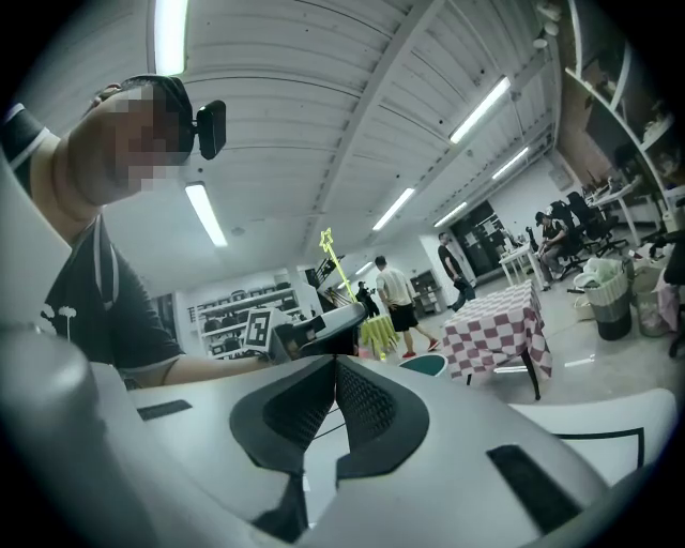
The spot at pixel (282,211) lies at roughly 2.55 metres from the camera.
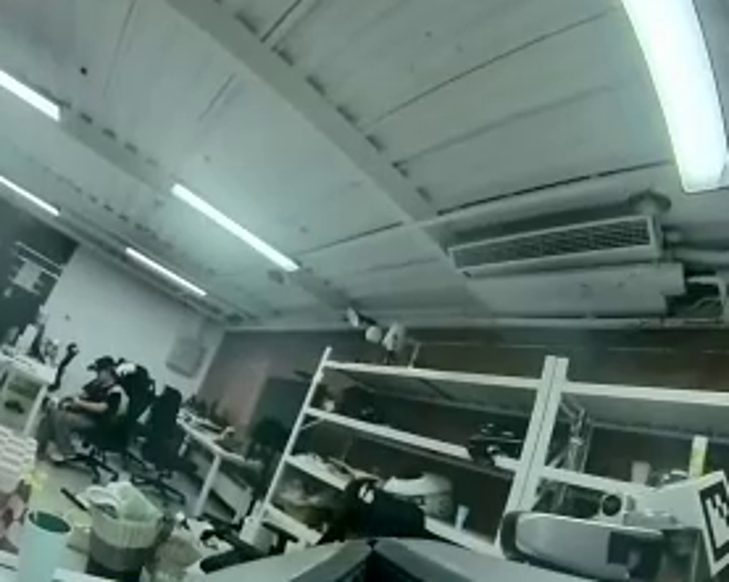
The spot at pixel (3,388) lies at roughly 3.95 metres from the camera.
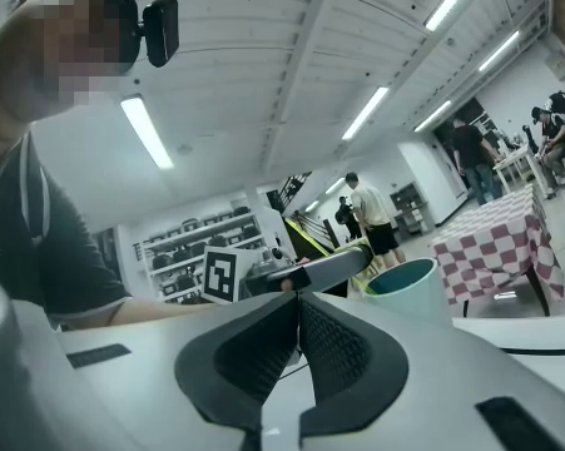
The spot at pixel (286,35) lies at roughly 1.35 metres from the camera.
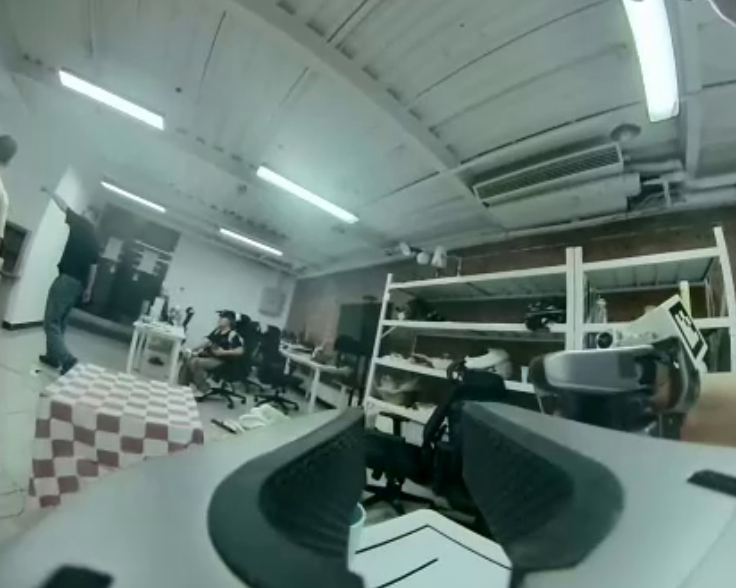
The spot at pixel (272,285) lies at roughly 5.68 metres from the camera.
